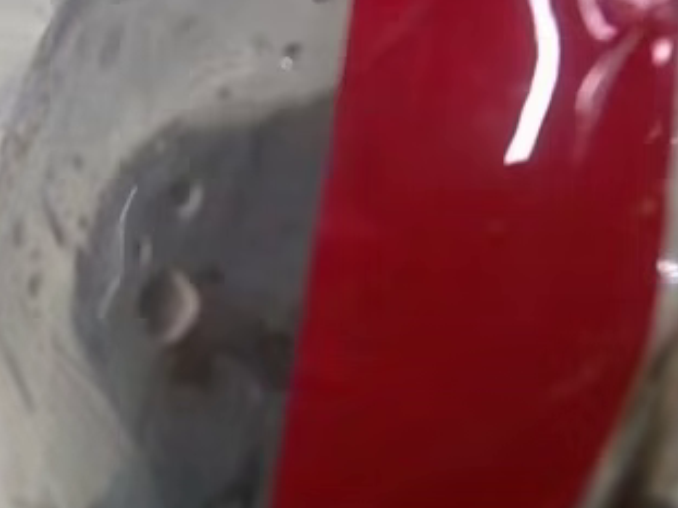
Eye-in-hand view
Q: Tell me the distance from the camera to the surface at (456,448). (Unit: cm)
A: From where the picture was taken, the surface at (456,448) is about 8.3 cm away.
Q: the surface at (81,223) or the surface at (334,158) nearer to camera
A: Between the surface at (81,223) and the surface at (334,158), the one that comes first in depth is the surface at (334,158).
Q: How far are the surface at (456,448) and the surface at (615,469) from each other? (Unit: cm)
A: The segment joining the surface at (456,448) and the surface at (615,469) has a length of 2.5 cm.
Q: Between the surface at (334,158) and the surface at (83,443), how far is it? (Unit: cm)
A: The estimated distance from the surface at (334,158) to the surface at (83,443) is 4.5 cm.
